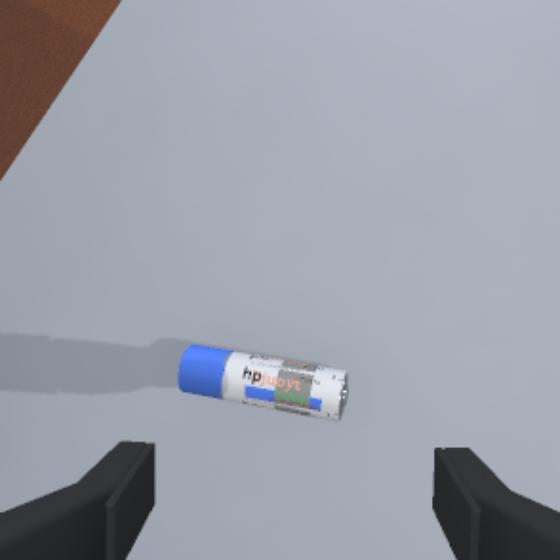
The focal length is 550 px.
How far to the left or right of where the gripper is pointing is the battery? Use cm.

Left 1.4 centimeters

Would you say the spot at [117, 25] is left or right of the gripper?
Options: right | left

left

What lateral offset separates the spot at [389, 437] from the gripper's fingertips?
Options: left 3.9 centimeters | right 3.9 centimeters

right 3.9 centimeters

How far does the hand need to go straight ahead to be even with the battery?
Options: 4.3 centimeters | 6.1 centimeters | 8.7 centimeters

8.7 centimeters

I'd like the distance from the camera to the spot at [117, 25].
Options: 61.6 centimeters | 29.6 centimeters | 6.8 centimeters | 14.2 centimeters

29.6 centimeters

